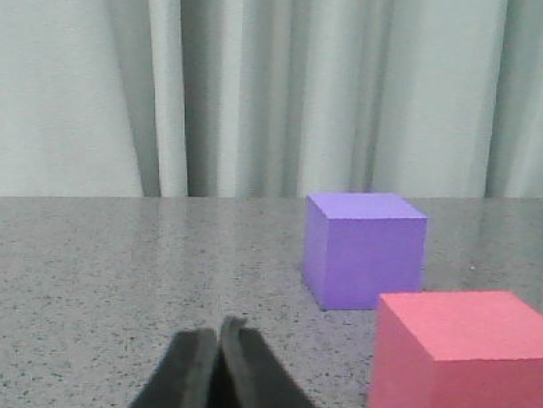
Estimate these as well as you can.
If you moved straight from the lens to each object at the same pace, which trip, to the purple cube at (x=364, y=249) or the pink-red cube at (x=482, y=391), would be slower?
the purple cube
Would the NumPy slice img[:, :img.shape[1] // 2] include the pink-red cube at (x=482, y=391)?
no
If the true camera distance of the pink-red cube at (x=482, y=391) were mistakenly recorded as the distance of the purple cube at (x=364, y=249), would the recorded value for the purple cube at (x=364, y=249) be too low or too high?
too low
